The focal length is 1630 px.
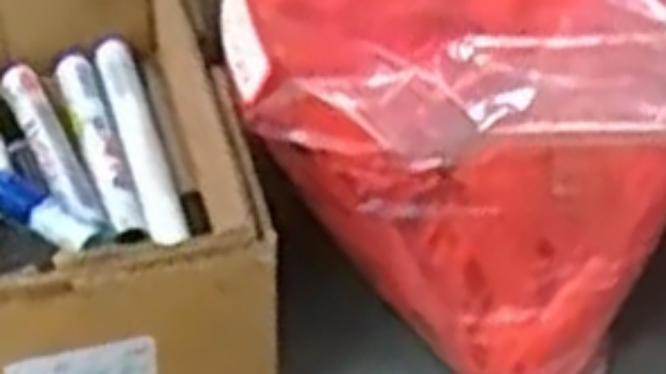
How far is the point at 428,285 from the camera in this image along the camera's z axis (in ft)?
1.872

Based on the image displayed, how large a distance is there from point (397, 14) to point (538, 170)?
0.073 meters

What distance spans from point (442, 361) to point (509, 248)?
2.05 inches

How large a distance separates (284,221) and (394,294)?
79mm

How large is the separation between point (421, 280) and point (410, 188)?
3.3cm

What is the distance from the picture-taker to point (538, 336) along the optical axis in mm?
578

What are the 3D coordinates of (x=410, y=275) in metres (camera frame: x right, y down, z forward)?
(0.027, 0.031, 0.571)

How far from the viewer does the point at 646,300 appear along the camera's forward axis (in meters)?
0.619

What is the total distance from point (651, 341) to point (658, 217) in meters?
0.062

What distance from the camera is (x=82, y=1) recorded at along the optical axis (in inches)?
26.39

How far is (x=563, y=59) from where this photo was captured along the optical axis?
1.547 ft

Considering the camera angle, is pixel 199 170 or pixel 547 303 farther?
pixel 199 170

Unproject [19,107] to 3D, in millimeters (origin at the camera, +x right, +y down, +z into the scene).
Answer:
(-129, -33, 670)

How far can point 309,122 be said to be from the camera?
565 mm

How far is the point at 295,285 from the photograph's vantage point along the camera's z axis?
641mm

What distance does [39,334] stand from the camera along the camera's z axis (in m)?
0.525

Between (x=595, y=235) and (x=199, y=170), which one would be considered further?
(x=199, y=170)

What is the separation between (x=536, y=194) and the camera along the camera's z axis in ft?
1.821

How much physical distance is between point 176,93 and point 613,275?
0.692 ft

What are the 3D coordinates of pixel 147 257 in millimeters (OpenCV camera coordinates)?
(-59, 23, 524)
